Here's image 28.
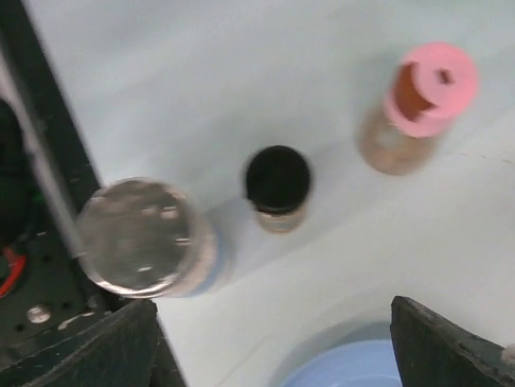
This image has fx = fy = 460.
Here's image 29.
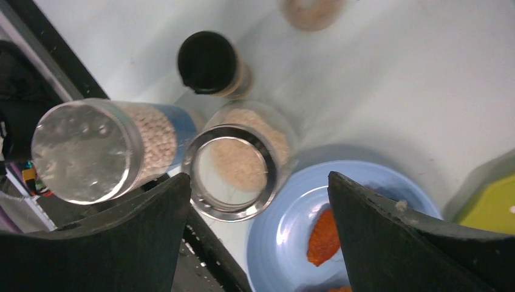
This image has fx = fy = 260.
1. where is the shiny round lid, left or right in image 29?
left
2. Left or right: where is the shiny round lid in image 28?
left
